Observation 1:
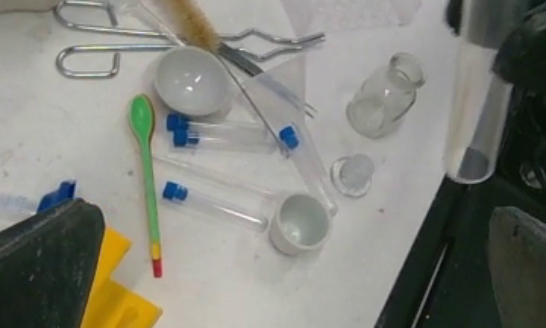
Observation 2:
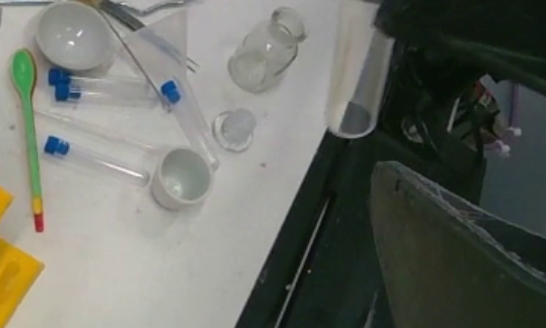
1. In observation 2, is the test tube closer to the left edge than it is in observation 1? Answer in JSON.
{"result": "yes"}
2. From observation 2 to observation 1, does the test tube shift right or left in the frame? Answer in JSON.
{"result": "right"}
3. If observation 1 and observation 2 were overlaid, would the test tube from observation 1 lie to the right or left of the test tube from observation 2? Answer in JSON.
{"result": "right"}
